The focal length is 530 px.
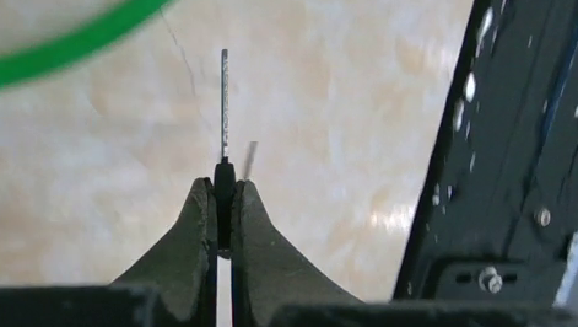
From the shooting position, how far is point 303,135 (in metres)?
0.263

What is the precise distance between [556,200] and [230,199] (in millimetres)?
275

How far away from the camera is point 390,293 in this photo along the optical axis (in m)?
0.322

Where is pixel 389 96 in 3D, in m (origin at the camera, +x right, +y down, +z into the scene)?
(0.050, -0.034, 0.276)

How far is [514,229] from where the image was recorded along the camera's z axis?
0.336 m

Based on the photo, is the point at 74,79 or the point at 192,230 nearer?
the point at 192,230

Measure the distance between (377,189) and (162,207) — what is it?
116 millimetres

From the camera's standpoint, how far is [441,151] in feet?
0.997

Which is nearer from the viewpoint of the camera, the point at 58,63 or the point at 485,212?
the point at 58,63

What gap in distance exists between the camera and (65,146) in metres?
0.217

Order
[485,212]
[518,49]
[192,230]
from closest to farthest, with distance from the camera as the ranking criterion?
[192,230], [518,49], [485,212]

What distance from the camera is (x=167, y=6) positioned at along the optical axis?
0.215m

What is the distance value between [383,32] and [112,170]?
0.145 meters

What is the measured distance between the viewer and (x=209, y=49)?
0.229 m

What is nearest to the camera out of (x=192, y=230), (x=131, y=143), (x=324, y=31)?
(x=192, y=230)

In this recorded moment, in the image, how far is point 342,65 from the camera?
0.259m

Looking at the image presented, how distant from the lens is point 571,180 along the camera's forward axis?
0.340m

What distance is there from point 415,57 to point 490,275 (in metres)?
0.135

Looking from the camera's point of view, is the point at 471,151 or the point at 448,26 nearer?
the point at 448,26

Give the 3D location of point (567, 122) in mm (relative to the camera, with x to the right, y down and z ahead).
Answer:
(159, -25, 323)

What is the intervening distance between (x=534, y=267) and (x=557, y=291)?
5.1cm

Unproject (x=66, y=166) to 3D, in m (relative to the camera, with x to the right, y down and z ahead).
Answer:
(-0.096, 0.001, 0.221)

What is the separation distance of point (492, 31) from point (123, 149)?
199mm
